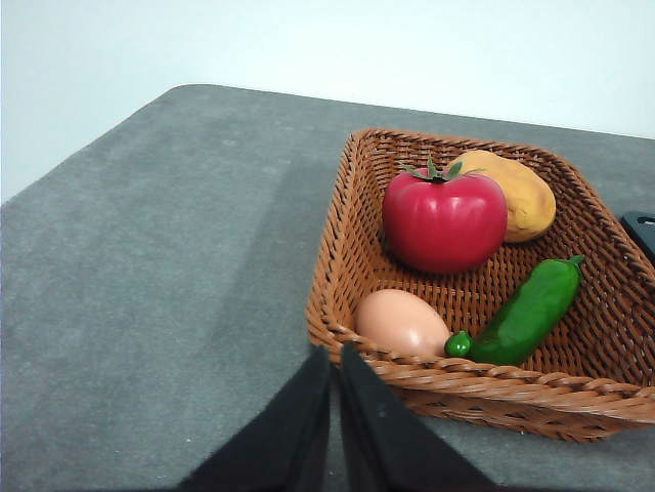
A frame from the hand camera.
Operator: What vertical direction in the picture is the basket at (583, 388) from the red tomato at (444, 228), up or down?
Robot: down
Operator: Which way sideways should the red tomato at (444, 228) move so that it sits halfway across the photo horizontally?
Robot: left
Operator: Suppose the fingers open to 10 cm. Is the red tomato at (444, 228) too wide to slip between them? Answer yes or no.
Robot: no
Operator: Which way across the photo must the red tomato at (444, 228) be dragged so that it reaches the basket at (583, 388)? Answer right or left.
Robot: right
